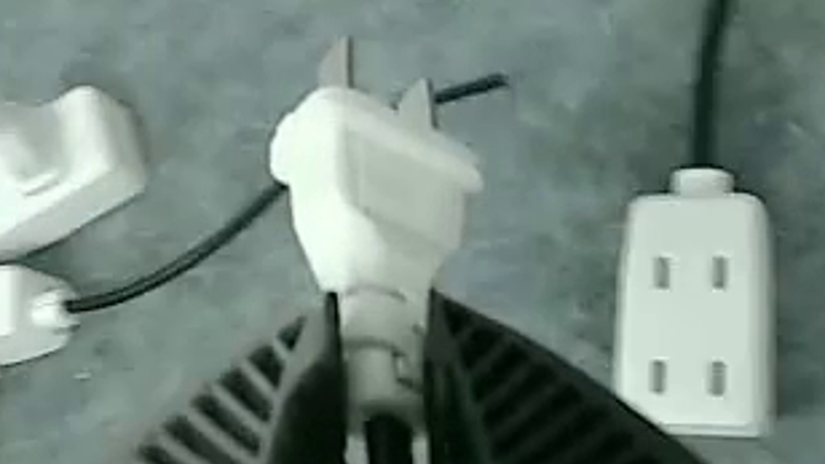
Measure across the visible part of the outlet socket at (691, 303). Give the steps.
True size: about 3.2 cm
Opposite edges: (617, 303), (772, 303)
Size in pixels = 772 - 617 = 155 px
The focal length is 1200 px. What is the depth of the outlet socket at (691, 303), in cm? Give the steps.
Depth = focal length * true size / size in pixels = 1200 * 3.2 / 155 = 24.8 cm
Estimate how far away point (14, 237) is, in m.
0.330
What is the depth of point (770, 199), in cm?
27.0
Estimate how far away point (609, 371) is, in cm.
27.0
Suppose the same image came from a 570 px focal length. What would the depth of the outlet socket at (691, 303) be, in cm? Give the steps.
Depth = focal length * true size / size in pixels = 570 * 3.2 / 155 = 11.8 cm
